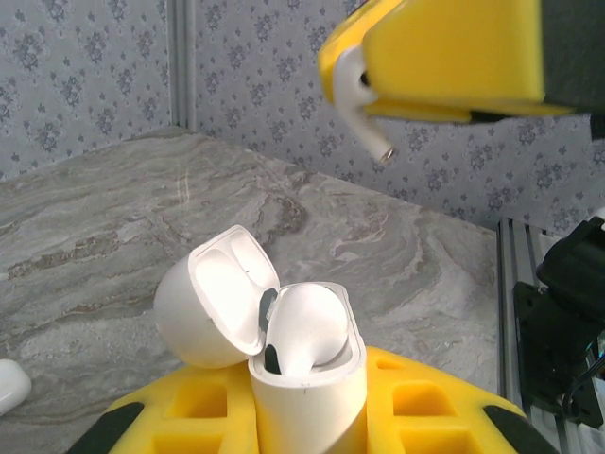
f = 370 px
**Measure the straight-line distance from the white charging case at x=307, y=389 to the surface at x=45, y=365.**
14.0 in

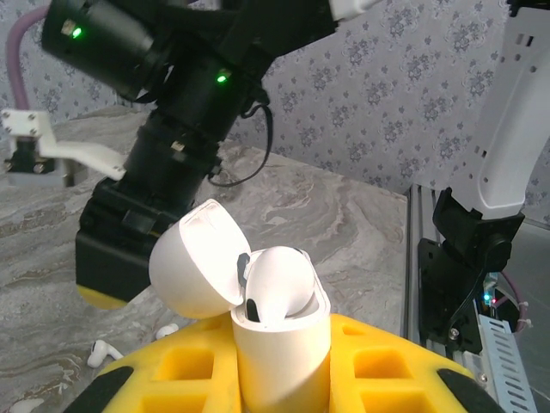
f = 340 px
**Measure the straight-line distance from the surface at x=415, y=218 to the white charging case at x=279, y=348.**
24.0 in

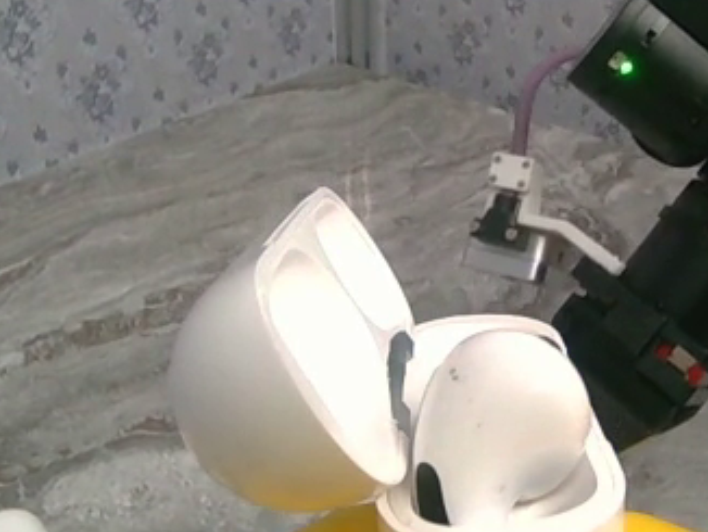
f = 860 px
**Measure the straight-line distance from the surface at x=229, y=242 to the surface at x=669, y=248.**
13.4 in

